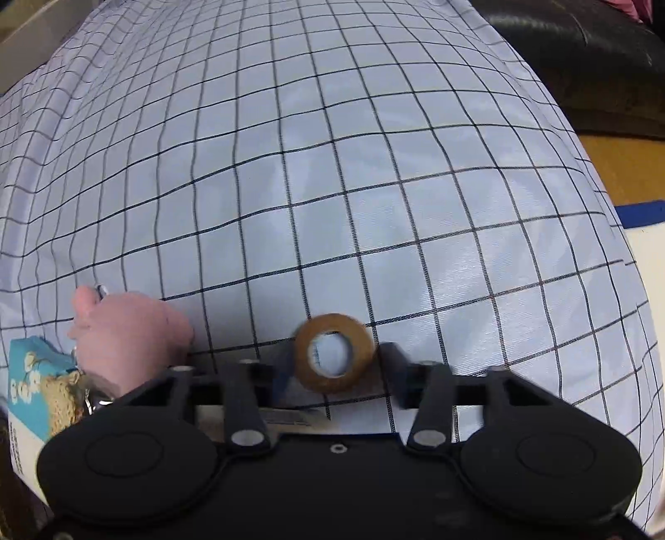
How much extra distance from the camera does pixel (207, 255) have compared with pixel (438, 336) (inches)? 1 inch
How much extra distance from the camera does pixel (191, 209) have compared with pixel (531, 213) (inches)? 1 inch
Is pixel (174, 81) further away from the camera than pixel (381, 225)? yep
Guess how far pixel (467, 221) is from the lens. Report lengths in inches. 6 inches
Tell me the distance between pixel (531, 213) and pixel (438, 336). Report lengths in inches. 4 inches
